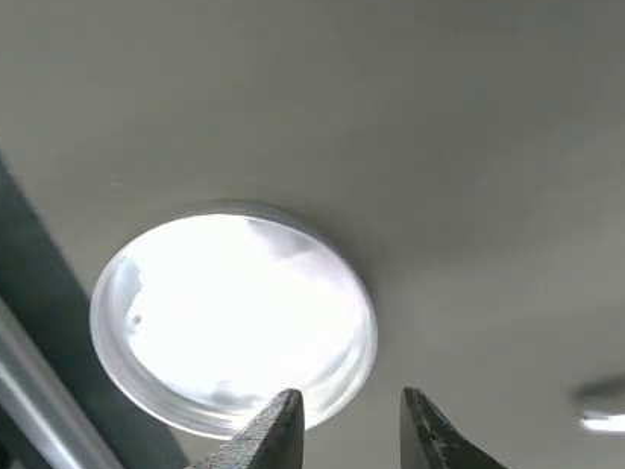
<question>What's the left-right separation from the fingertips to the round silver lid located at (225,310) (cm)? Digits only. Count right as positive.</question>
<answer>-4.2</answer>
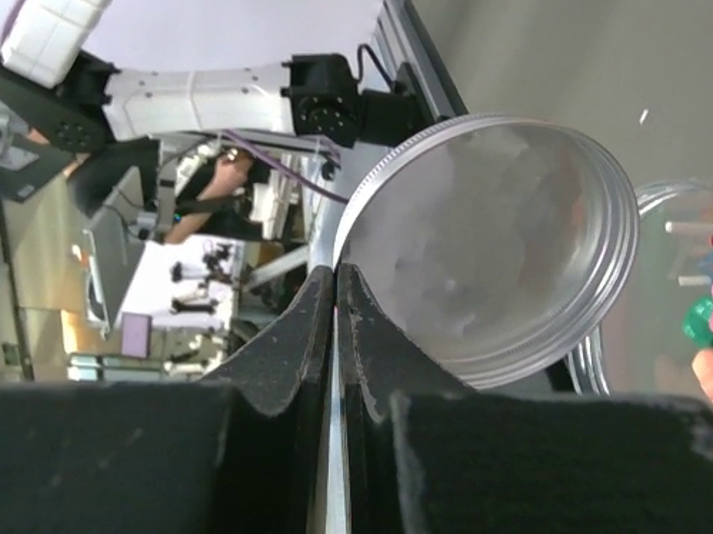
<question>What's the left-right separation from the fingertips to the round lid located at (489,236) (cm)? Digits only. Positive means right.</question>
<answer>+4.4</answer>
